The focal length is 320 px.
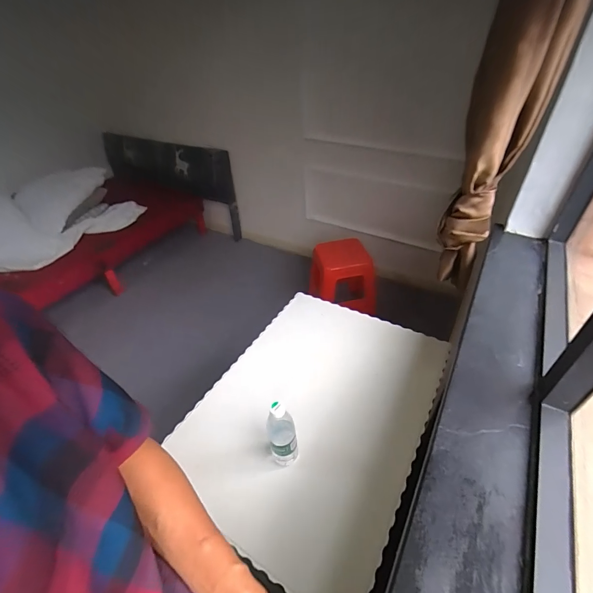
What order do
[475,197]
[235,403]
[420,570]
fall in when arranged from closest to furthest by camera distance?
[420,570] → [475,197] → [235,403]

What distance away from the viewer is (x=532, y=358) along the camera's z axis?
2.138ft

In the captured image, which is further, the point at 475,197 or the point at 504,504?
the point at 475,197

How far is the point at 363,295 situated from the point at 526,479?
138.1 centimetres

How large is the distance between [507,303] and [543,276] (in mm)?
160

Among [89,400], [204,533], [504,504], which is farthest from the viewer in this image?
[504,504]

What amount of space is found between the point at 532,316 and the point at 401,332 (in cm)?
42.1

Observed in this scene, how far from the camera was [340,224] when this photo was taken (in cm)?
262.2

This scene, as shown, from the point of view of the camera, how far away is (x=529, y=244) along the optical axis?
0.963 meters

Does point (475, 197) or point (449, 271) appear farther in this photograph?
point (449, 271)

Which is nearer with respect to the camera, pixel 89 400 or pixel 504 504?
pixel 89 400

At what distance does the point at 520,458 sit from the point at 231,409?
2.448 ft

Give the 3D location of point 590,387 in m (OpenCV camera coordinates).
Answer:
(0.455, 0.141, 0.503)

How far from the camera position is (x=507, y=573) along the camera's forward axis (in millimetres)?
407

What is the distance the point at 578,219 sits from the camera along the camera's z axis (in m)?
0.891

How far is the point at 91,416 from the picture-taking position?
256 mm

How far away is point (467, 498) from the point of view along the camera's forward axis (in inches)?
18.65

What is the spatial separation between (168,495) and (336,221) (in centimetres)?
246.6

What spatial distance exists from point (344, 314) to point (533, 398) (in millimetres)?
681

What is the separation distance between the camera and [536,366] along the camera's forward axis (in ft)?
2.087

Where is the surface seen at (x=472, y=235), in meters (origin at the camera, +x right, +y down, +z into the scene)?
(0.520, -0.179, 0.959)

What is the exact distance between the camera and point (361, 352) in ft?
3.622

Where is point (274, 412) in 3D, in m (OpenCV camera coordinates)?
(-0.046, 0.246, 0.691)
